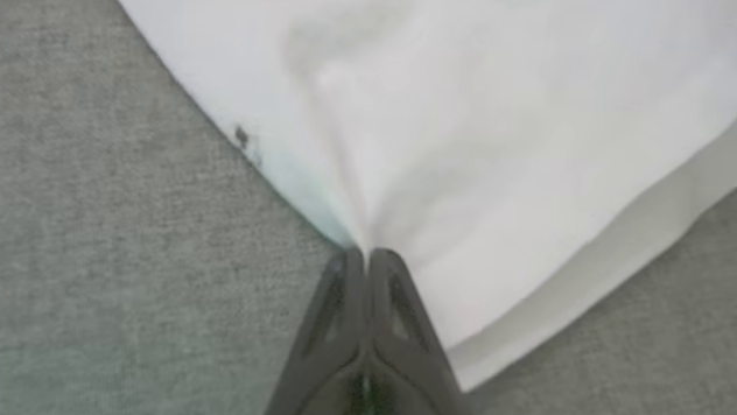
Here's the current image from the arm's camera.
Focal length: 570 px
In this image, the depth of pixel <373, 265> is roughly 10.0 centimetres.
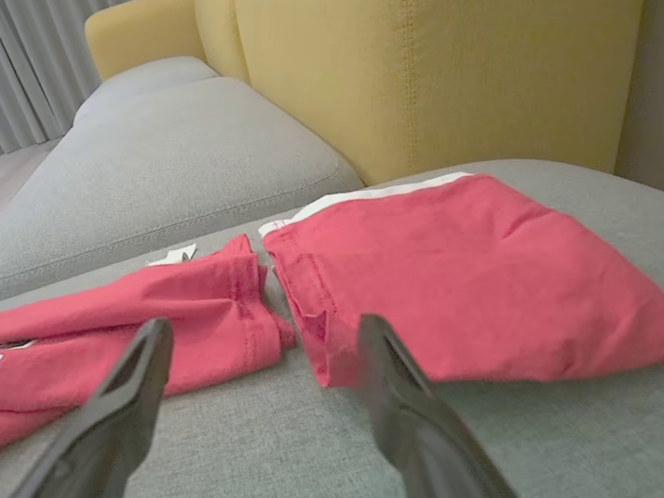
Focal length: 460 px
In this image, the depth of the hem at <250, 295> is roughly 24.9 centimetres.
